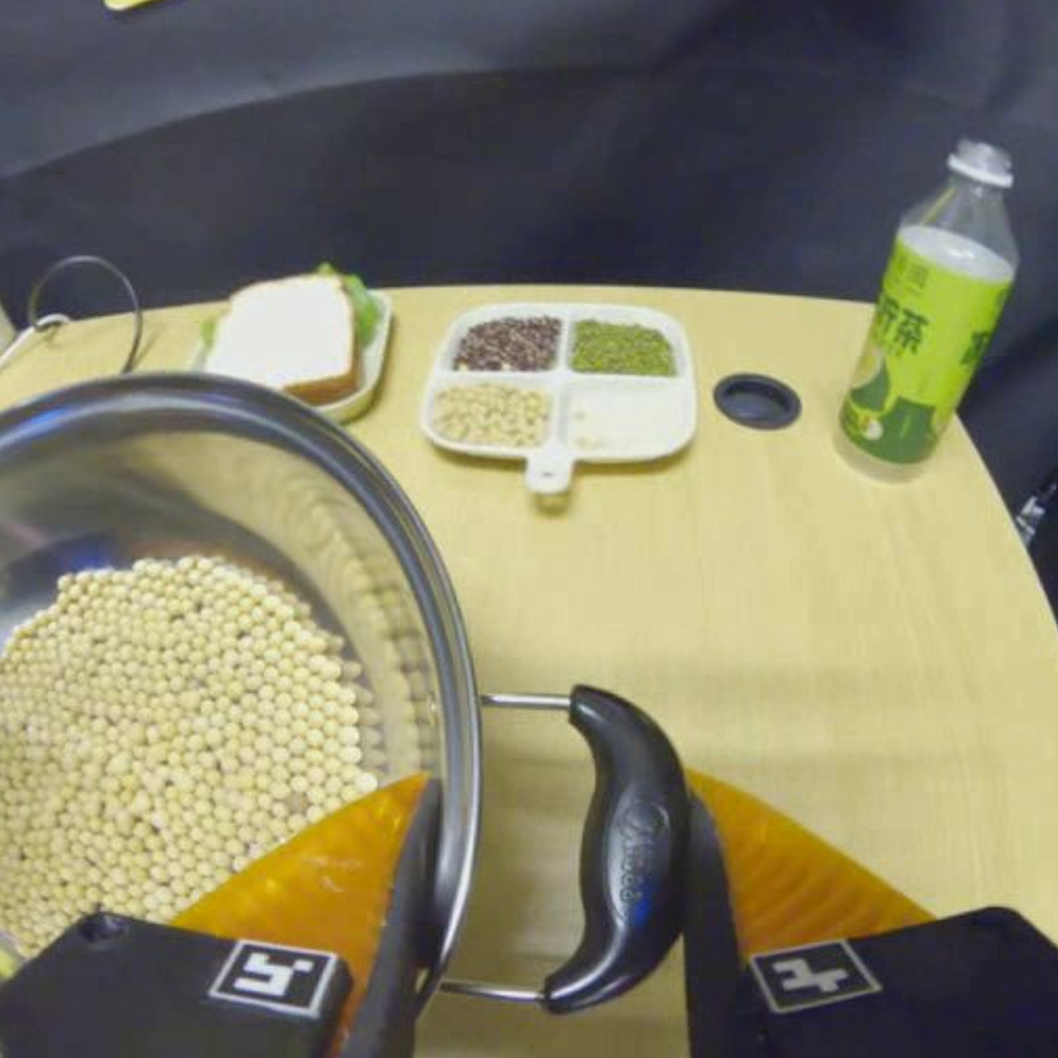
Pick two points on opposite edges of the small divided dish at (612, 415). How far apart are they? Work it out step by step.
Actual size: about 16.7 cm
Opposite edges: (422, 398), (696, 398)
Apparent size = 696 - 422 = 274 px
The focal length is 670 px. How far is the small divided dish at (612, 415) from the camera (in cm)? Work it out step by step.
Depth = focal length * actual size / apparent size = 670 * 16.7 / 274 = 40.8 cm
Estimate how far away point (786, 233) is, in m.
0.563
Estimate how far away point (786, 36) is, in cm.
39.8
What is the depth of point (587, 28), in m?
0.411
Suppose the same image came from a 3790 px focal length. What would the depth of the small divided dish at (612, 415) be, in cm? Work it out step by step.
Depth = focal length * actual size / apparent size = 3790 * 16.7 / 274 = 231.0 cm
